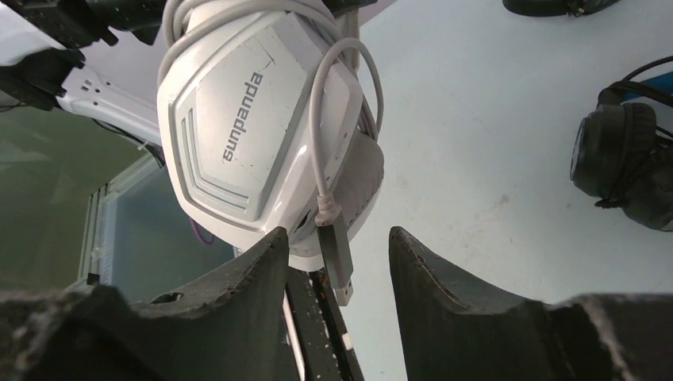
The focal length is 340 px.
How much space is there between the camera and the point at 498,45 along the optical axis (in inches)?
21.54

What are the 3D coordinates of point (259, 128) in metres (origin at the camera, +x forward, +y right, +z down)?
(0.141, -0.033, -0.026)

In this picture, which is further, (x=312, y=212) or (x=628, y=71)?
(x=628, y=71)

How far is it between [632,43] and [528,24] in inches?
5.63

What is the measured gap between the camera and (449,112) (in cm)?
53.7

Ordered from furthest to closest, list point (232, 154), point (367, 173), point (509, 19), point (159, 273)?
point (159, 273) > point (509, 19) > point (367, 173) > point (232, 154)

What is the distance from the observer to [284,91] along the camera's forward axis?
0.138 m

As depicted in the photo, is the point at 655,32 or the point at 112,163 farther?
the point at 112,163

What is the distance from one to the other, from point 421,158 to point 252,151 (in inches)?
16.38

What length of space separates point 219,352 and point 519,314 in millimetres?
53

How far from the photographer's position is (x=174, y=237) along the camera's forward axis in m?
0.713

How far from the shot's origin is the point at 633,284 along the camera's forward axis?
0.347m

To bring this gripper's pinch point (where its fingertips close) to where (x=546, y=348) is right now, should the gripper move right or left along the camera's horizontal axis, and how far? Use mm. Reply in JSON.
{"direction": "right", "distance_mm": 25}

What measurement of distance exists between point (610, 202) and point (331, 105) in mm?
341

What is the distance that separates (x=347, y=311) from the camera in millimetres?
476

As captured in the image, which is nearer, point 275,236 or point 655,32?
point 275,236

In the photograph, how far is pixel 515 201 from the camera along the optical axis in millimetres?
435

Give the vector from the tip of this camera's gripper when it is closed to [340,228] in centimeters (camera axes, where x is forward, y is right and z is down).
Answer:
(0.6, 0.1, -0.1)

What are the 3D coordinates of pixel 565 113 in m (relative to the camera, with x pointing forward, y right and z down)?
(0.452, 0.302, -0.103)

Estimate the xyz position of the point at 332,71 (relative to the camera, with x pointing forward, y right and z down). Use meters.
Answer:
(0.141, -0.003, -0.049)

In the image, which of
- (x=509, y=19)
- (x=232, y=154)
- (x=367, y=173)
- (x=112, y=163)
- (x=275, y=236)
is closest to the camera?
(x=275, y=236)

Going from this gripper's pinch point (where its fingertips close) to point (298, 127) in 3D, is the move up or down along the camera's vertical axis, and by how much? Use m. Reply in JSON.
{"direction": "up", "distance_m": 0.044}

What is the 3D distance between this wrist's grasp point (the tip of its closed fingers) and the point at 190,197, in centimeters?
7.3

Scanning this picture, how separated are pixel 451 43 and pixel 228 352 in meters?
0.640

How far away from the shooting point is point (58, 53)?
17.43 inches

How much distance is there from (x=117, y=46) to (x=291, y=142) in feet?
2.423

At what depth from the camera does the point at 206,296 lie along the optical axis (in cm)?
7.4
